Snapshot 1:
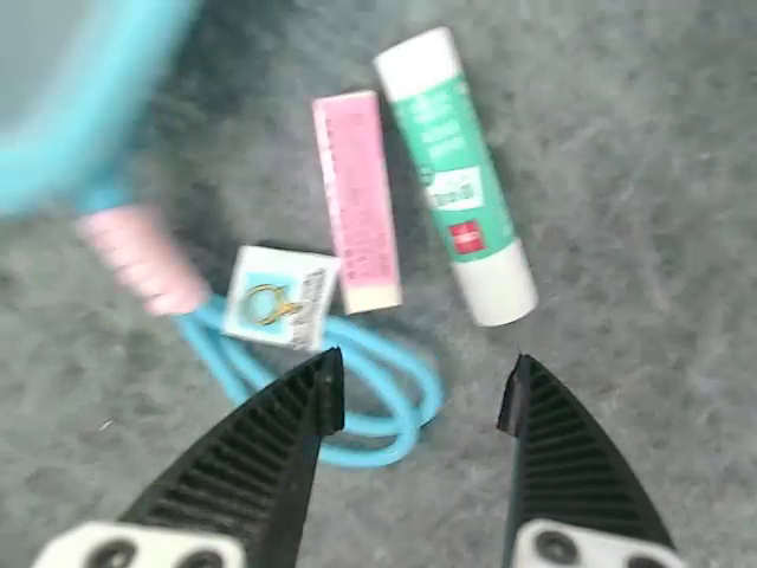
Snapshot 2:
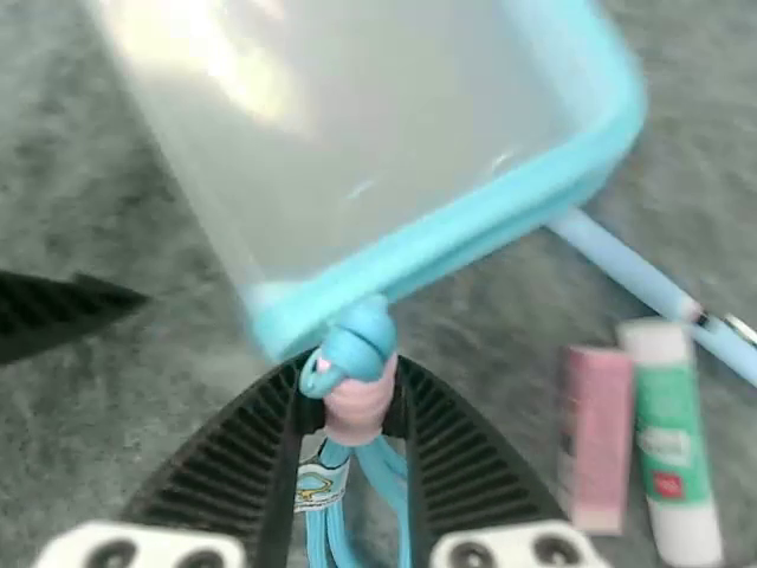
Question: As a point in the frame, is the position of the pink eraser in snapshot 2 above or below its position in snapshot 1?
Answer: Below.

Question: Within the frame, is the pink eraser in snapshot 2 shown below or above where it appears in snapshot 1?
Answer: Below.

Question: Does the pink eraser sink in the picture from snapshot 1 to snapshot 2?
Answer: Yes.

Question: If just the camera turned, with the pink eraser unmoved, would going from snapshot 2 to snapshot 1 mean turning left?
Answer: No.

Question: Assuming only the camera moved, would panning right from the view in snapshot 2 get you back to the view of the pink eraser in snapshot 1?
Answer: Yes.

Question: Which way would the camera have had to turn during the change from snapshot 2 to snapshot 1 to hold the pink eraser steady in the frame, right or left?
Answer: Left.

